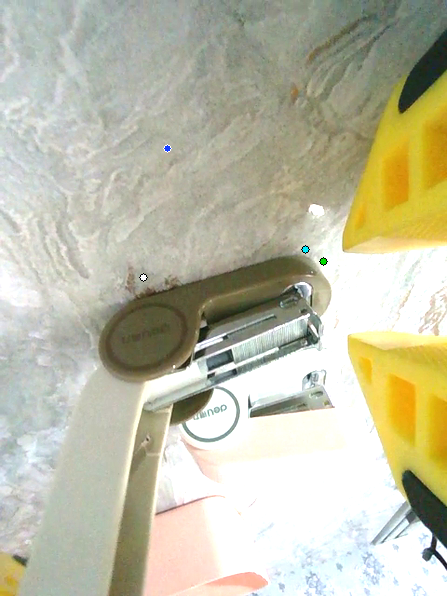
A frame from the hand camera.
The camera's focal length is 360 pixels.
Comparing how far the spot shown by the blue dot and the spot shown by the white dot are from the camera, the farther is the spot shown by the white dot.
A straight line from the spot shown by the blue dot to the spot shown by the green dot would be 5.8 cm long.
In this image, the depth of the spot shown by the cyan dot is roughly 10.4 cm.
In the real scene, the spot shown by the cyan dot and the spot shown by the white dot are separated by 4.6 cm, point to point.
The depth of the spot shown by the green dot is 11.0 cm.
